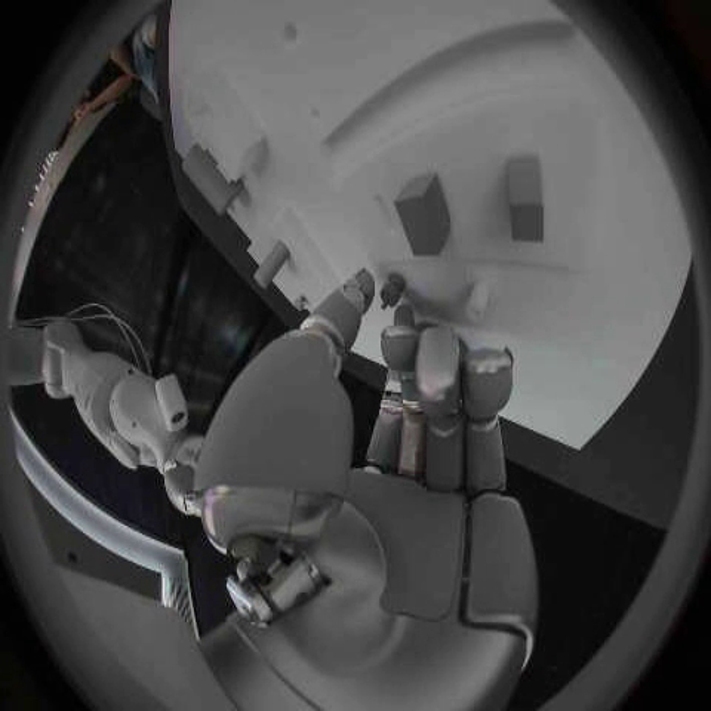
Give me the range from the camera to pixel <473, 299>. I need it in centimeters. Leave out the unit.
Answer:
8.3
Is pixel <405, 295> less than 20 centimeters from the camera?
Answer:
yes
Is pixel <264, 160> nearer to the camera than pixel <461, 254>, or the other way round?
Answer:
pixel <461, 254>
how far away is pixel <439, 205> from the camera in this shot
I need it in centimeters. Leave out the unit.
Answer:
6.0
which of pixel <294, 182> and pixel <510, 305> does the camera see from farther away
Answer:
pixel <294, 182>
Kindly provide the distance between pixel <461, 254> and pixel <510, 305>. I need it in centimeters. Leave out the unit.
Answer:
3.6
What is the true 3D distance from pixel <405, 295> to pixel <294, 182> (centimeters)? Leave out the unit.
Answer:
9.8
